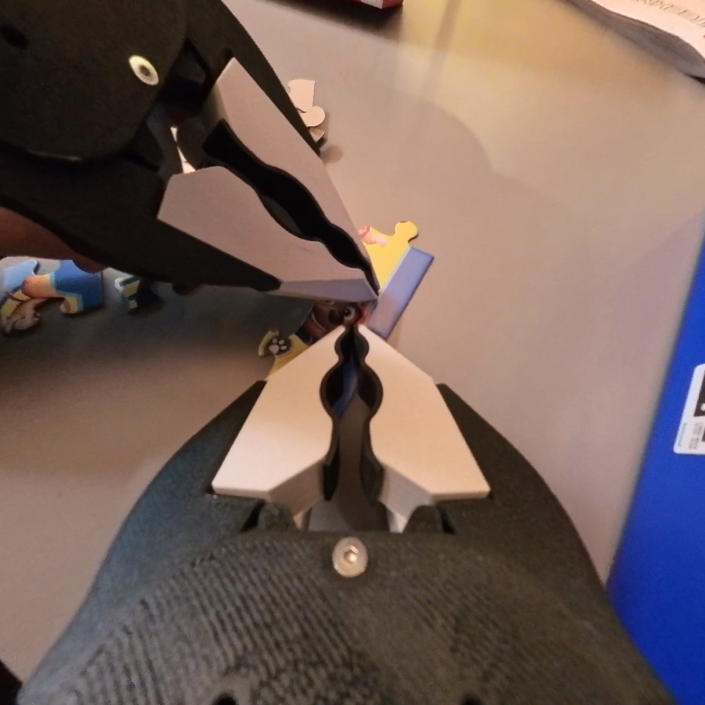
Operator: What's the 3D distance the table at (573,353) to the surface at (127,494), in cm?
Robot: About 22.8 centimeters apart.
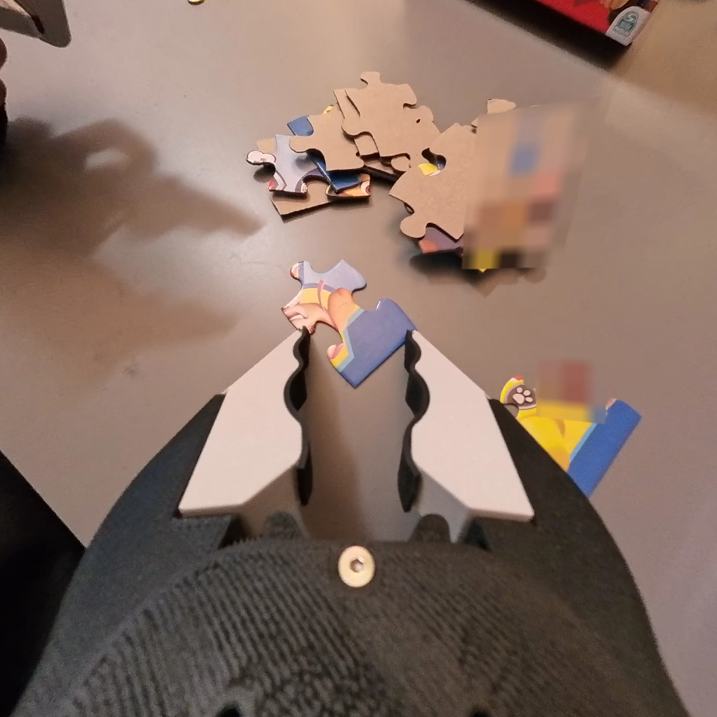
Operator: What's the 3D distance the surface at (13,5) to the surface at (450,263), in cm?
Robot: About 18.1 centimeters apart.
